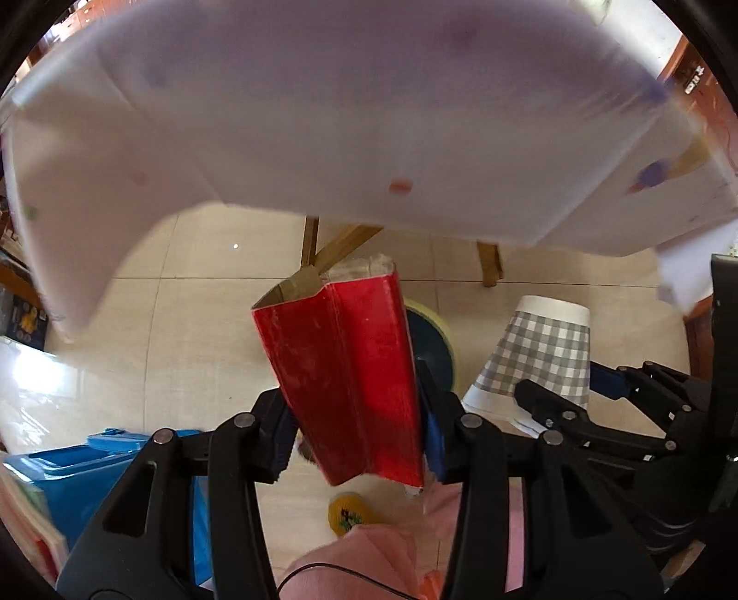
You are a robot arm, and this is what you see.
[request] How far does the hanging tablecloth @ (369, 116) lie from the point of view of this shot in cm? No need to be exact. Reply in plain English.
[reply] It's about 12 cm away.
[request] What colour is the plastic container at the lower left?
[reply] Bright blue
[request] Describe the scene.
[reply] Black gripper jaws hold a worn, open-topped carton above a glossy tiled floor, with a second black gripper holding a checked item at the right. A pale cloth hangs across the top of the view, with wooden legs visible beneath it. A person's pink clothing and a yellow shoe or slipper show at the bottom, and a plastic container sits at the lower left.
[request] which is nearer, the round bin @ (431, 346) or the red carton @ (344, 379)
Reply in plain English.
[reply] It looks like the red carton is nearer.
